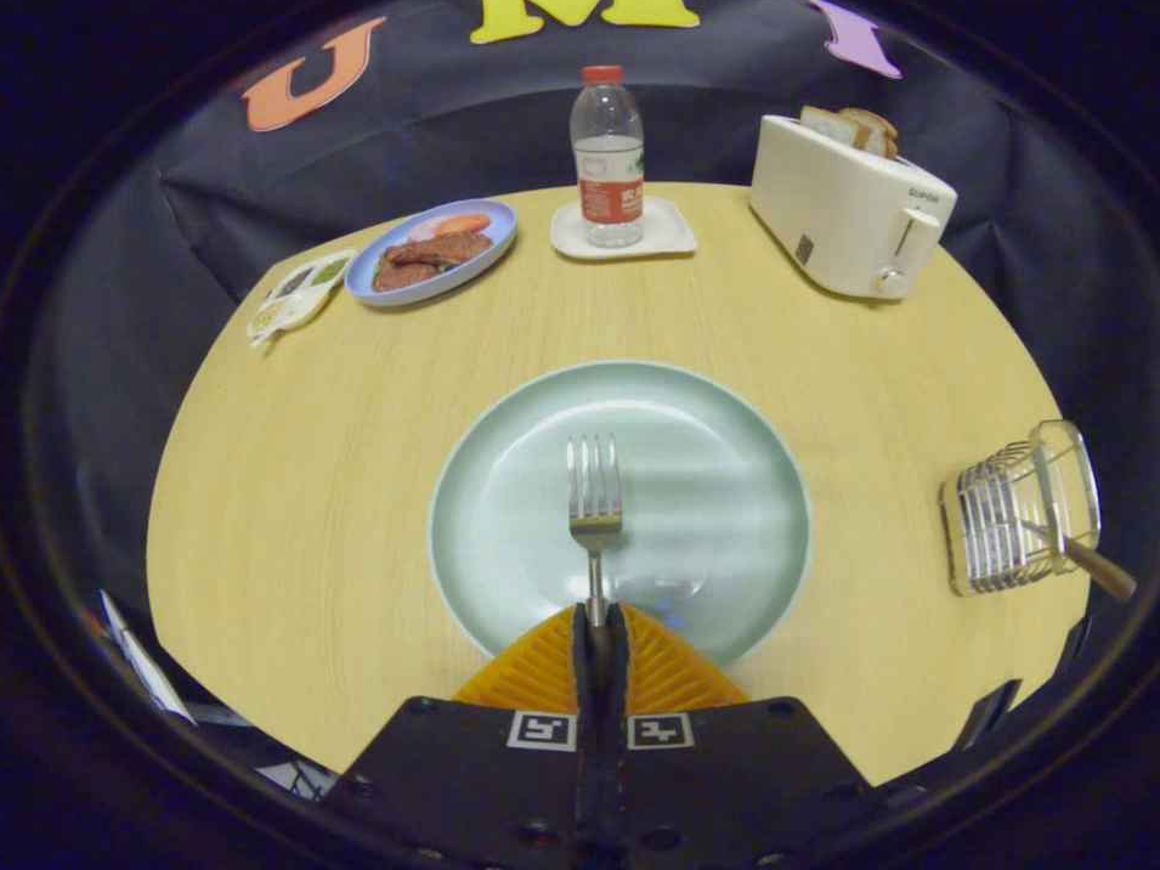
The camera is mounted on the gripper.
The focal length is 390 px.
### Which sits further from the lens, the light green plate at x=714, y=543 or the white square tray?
white square tray

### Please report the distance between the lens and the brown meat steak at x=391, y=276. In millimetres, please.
325

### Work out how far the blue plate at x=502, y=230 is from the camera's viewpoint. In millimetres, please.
361

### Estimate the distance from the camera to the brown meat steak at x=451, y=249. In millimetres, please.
328

